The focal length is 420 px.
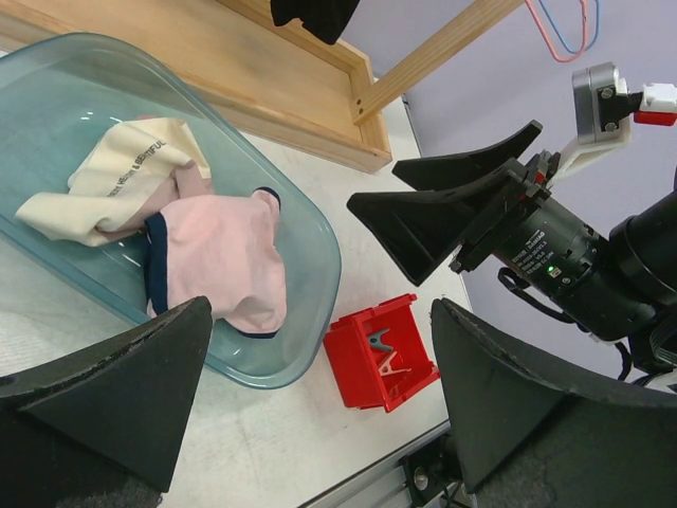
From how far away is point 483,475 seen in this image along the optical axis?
9.7 cm

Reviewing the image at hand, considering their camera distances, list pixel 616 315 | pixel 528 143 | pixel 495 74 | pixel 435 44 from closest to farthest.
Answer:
1. pixel 616 315
2. pixel 528 143
3. pixel 435 44
4. pixel 495 74

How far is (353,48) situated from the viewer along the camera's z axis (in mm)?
776

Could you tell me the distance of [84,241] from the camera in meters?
0.36

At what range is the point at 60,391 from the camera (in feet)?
0.23

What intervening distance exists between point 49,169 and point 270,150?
0.29m

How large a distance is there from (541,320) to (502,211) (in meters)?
0.68

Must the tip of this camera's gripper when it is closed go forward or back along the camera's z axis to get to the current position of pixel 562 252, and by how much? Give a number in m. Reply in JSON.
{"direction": "forward", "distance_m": 0.120}

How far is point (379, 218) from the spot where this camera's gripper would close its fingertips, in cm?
16.1

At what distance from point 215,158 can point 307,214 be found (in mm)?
127

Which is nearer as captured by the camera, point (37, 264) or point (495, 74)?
point (37, 264)

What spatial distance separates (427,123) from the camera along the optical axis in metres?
1.00

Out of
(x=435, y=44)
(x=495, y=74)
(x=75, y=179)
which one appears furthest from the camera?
(x=495, y=74)

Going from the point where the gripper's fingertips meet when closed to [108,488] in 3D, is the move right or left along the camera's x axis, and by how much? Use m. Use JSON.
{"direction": "left", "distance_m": 0.041}

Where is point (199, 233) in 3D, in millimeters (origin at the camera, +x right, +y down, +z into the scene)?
(-133, -24, 403)

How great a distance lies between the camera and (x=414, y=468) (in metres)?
0.58

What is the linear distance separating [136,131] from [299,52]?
409mm

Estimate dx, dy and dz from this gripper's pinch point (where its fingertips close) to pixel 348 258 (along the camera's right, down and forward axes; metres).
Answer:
(0.024, -0.017, 0.497)

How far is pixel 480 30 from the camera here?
23.64 inches

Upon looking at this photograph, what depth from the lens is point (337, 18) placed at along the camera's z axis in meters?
0.48

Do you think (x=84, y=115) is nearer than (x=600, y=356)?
Yes

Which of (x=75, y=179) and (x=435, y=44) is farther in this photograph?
(x=435, y=44)

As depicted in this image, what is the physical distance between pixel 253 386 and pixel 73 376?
295 mm

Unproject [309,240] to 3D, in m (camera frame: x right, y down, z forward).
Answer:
(-0.034, -0.022, 0.523)

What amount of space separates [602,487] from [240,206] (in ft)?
1.35

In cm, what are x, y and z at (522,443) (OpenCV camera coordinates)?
(3.5, 3.5, 7.8)

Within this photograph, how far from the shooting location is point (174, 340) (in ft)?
0.38
